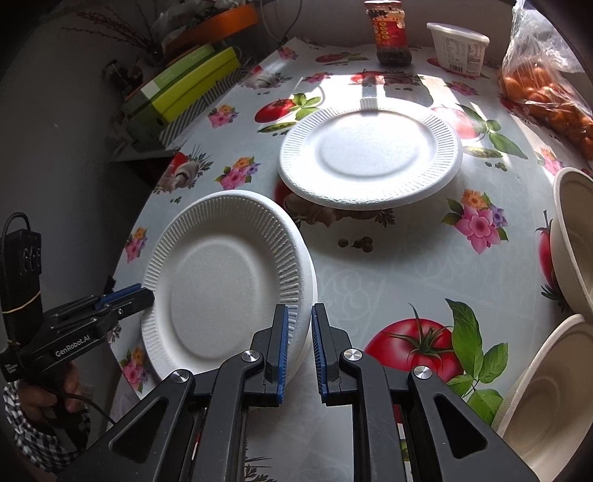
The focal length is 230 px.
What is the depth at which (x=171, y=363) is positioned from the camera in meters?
0.154

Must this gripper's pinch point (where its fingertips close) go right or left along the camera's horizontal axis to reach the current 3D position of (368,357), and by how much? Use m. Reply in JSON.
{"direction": "right", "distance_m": 0.026}

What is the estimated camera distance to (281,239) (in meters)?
0.145

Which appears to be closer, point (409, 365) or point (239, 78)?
point (409, 365)

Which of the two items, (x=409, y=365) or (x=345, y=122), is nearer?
(x=409, y=365)

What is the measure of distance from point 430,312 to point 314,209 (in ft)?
0.389

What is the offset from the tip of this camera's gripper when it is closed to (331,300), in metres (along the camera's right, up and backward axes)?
(0.022, 0.003, -0.018)

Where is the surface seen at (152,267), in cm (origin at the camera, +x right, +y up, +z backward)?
(-13.9, -1.5, -18.8)

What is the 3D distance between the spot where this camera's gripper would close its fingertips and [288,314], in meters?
0.006

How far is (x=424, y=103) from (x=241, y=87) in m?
0.321

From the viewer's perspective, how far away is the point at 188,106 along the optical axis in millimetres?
396

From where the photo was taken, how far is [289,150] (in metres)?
0.208

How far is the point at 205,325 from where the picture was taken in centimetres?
15.9

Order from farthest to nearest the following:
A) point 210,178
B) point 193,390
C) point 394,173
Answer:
point 210,178 → point 394,173 → point 193,390

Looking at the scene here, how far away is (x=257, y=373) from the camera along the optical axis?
74 millimetres

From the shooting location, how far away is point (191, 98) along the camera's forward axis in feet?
1.284

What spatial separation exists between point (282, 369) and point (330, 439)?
0.084 m

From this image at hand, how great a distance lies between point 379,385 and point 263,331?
58 millimetres

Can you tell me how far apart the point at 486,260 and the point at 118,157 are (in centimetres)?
108.0

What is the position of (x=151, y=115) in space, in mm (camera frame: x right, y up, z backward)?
(-326, 305, -365)

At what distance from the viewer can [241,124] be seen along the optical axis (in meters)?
0.306

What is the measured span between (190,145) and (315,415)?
38.3cm

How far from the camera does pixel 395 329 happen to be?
4.91 inches

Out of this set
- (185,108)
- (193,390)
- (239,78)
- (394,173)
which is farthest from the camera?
(239,78)

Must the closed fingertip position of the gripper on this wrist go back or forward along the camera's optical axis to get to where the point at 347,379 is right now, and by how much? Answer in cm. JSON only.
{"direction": "back", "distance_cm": 5.9}

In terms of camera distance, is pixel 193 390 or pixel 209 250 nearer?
pixel 193 390

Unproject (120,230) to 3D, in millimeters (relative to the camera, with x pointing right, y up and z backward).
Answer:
(-826, 97, -828)
